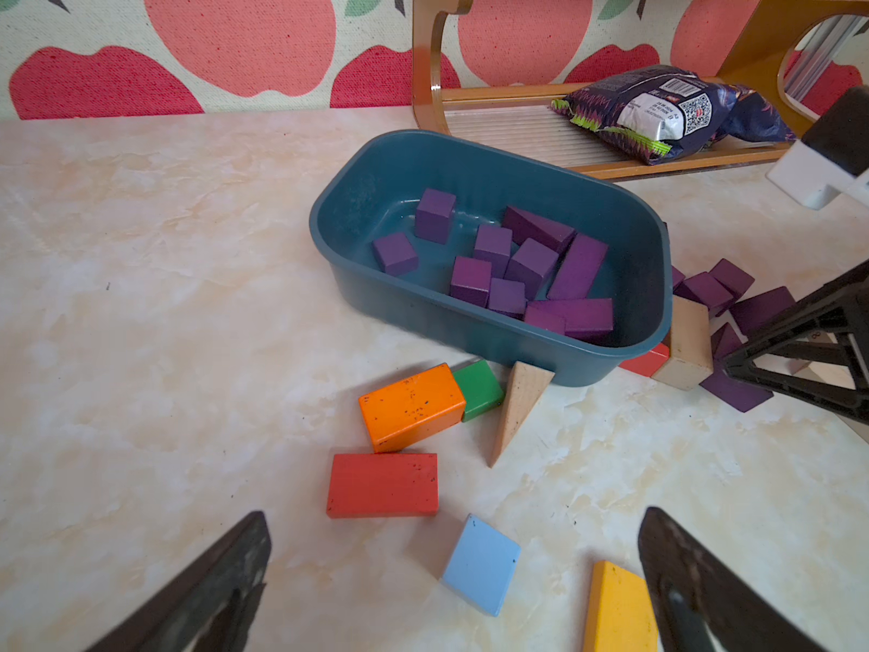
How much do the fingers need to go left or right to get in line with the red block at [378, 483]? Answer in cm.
left by 4

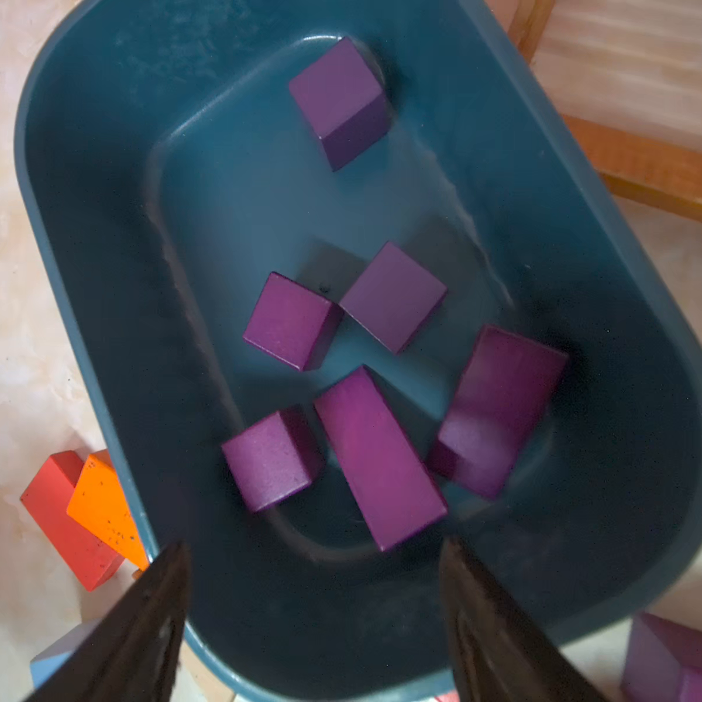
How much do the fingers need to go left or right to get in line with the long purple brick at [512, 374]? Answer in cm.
right by 7

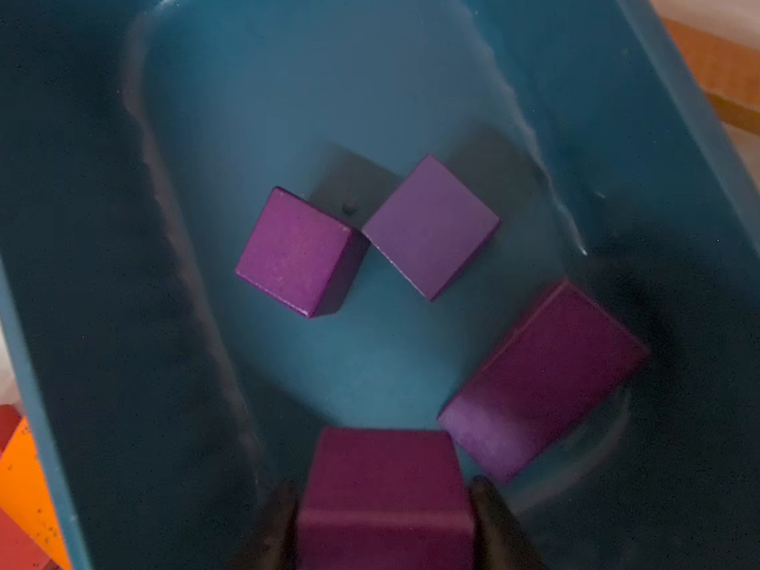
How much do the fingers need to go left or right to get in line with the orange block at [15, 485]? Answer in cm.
left by 12

